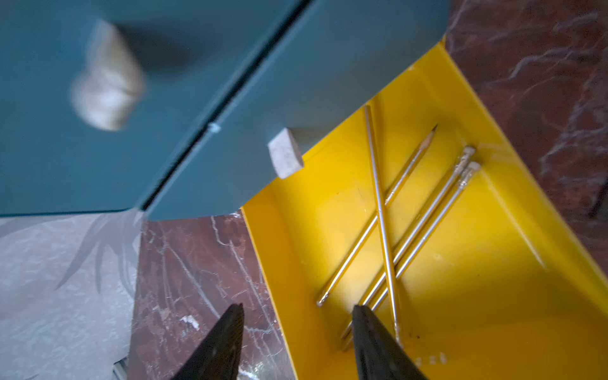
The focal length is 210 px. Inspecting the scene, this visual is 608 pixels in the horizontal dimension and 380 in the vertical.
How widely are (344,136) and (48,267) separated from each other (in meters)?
0.59

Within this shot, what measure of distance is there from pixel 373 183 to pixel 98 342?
0.69 meters

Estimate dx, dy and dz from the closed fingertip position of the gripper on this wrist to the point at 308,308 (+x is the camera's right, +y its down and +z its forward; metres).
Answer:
(0.011, 0.056, 0.114)

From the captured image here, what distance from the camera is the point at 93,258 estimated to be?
18.24 inches

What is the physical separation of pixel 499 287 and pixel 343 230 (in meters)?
0.12

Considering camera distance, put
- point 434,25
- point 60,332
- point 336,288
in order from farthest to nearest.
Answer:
point 60,332 > point 336,288 > point 434,25

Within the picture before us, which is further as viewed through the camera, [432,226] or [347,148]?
[347,148]

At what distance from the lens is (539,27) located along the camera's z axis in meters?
0.14

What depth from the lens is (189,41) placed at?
6.6cm

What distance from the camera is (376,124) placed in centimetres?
19.4

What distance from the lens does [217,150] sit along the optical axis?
107 mm

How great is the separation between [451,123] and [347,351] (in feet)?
0.68

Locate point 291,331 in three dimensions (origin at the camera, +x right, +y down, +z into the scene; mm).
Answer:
(-4, 111, 181)

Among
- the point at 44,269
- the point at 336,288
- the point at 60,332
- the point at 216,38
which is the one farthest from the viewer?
the point at 60,332

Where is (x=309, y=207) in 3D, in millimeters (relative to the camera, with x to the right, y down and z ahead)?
(13, 16, 229)

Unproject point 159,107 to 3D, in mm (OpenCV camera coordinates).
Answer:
(-52, -29, 80)

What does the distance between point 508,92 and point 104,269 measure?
0.71 meters

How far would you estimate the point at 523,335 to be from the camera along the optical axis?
129 millimetres

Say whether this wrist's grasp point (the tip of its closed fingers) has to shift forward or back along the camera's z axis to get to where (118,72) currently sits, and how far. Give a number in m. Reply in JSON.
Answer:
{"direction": "back", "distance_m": 0.043}

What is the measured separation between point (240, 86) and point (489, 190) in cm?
17.6

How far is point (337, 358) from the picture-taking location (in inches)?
7.79

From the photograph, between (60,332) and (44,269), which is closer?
(44,269)

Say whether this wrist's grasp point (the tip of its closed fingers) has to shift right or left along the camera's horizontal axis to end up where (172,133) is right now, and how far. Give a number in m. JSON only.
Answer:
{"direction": "left", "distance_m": 0.055}

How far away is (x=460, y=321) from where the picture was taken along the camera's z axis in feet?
0.52

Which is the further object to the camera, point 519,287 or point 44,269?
point 44,269

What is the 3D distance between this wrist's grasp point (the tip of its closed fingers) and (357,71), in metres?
0.11

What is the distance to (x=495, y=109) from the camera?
15.5 cm
